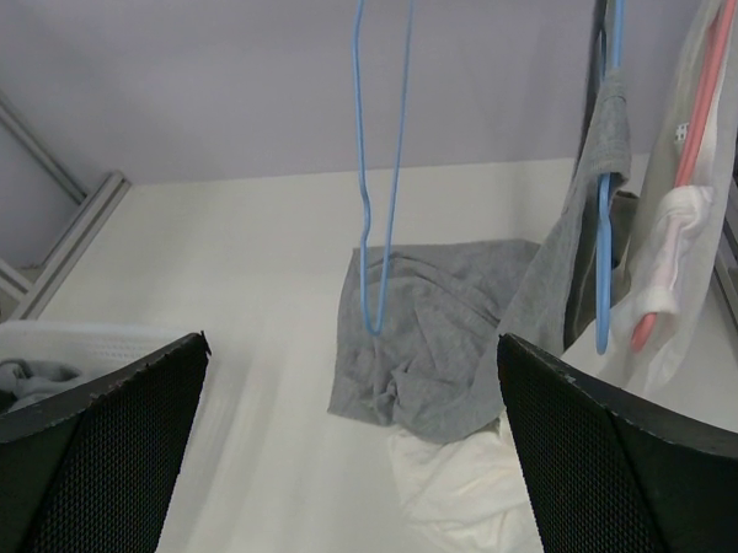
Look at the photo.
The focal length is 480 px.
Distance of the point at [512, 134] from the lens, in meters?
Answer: Roughly 0.74 m.
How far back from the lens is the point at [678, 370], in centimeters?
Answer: Close to 51 cm.
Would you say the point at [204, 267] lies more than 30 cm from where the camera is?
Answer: Yes.
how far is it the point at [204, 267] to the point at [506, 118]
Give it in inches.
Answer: About 21 in apart.
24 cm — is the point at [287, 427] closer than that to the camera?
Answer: No.
